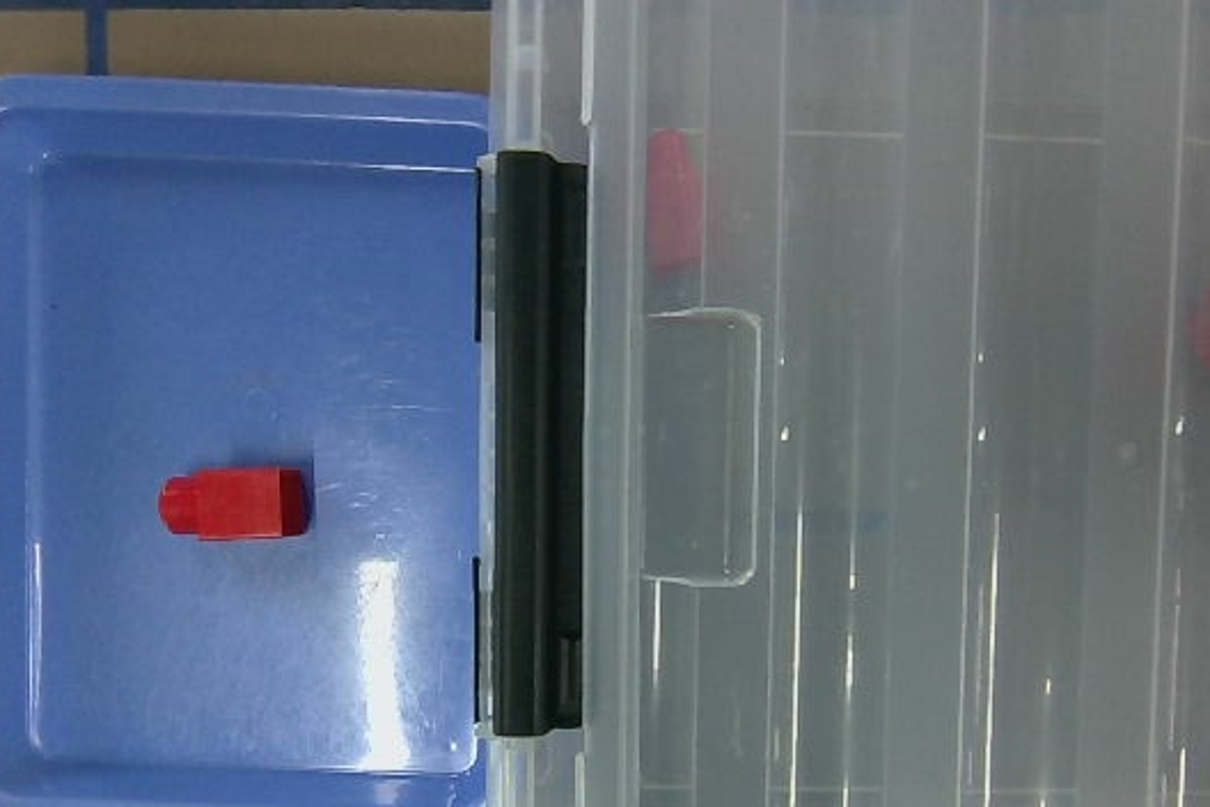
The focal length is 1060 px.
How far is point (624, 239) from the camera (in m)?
0.329
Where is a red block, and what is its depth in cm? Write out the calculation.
Location: (214, 505)
Edges: (159, 504), (305, 504)
Span in pixels = 305 − 159 = 146 px
Real span ≈ 6.2 cm
Depth = focal length × real span / span in pixels = 1060 × 6.2 / 146 = 45.0 cm
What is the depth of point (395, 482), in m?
0.498
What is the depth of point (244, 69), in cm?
48.8
